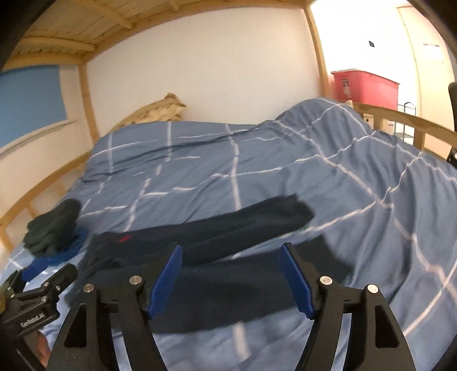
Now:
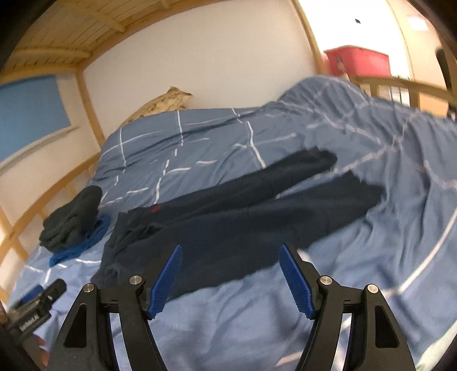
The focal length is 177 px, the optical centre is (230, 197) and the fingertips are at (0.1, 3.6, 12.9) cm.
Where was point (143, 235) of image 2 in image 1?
[109, 265]
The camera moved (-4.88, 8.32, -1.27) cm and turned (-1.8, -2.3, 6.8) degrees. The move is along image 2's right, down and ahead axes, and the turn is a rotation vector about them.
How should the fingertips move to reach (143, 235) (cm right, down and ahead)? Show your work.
Match in image 1: (109, 265)
Lens distortion: too large to triangulate
Depth by eye ≈ 29.6 cm
Right of the camera ≈ -16.3 cm
Down from the camera ≈ 7.1 cm
Offset = (right, down, depth) - fingertips = (-16.3, 7.1, 29.6) - (0.1, 3.6, 12.9) = (-16.4, 3.5, 16.7) cm
Is that point where the fingertips would close? no
